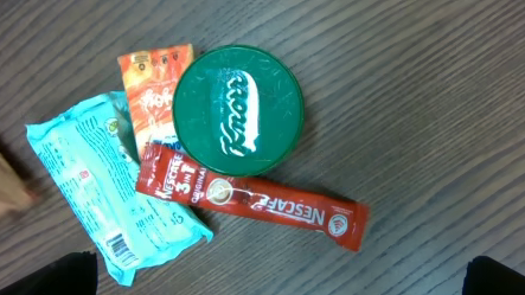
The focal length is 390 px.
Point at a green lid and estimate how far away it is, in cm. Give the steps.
Pixel: (239, 101)
Endpoints: (238, 45), (238, 175)
Size in the image = 175 - 45 = 130 px
Physical size ≈ 6.5 cm
Distance from the camera = focal length * physical size / size in the image = 390 * 6.5 / 130 = 19.5 cm
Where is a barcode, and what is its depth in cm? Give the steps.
Pixel: (126, 258)
Endpoints: (112, 237), (130, 265)
Size in the image = sqrt((130 - 112)^2 + (265 - 237)^2) = 33 px
Physical size ≈ 2.3 cm
Distance from the camera = focal length * physical size / size in the image = 390 * 2.3 / 33 = 27.2 cm
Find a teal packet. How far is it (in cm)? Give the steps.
Pixel: (141, 229)
Endpoints: (71, 108), (166, 261)
Size in the image = sqrt((166 - 71)^2 + (261 - 108)^2) = 180 px
Physical size ≈ 12.3 cm
Distance from the camera = focal length * physical size / size in the image = 390 * 12.3 / 180 = 26.6 cm
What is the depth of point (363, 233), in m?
0.27
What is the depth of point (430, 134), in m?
0.27
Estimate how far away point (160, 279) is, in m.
0.28
